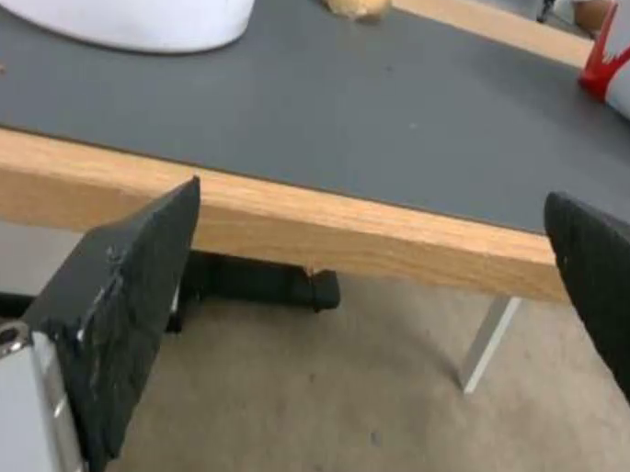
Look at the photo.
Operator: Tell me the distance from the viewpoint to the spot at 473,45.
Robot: approximately 57.8 centimetres
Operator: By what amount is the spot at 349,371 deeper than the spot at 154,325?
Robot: approximately 110.8 centimetres
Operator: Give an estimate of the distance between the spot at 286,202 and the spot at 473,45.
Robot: approximately 43.6 centimetres
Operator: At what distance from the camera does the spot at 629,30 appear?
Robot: approximately 46.7 centimetres
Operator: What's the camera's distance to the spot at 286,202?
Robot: approximately 25.0 centimetres
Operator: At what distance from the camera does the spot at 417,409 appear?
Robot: approximately 118.9 centimetres
